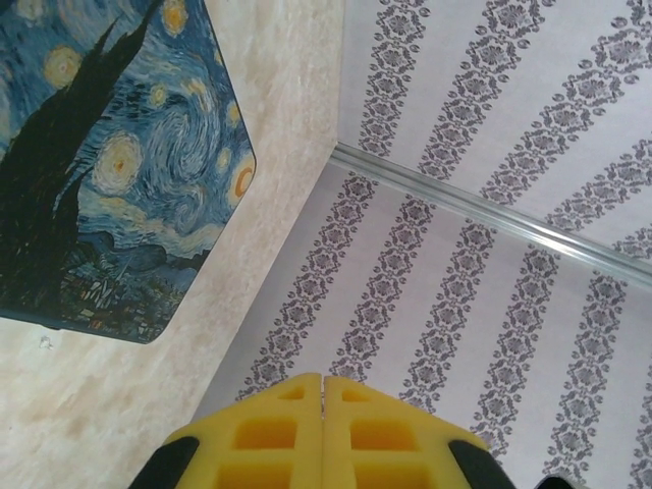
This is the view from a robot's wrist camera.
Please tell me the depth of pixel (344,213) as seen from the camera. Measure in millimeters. 851 millimeters
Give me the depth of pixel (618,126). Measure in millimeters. 549 millimeters
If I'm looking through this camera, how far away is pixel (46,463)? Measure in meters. 0.310 meters
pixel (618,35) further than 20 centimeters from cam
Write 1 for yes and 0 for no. 1
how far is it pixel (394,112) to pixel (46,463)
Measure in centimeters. 67.7 centimeters
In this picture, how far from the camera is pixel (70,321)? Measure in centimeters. 15.2 centimeters
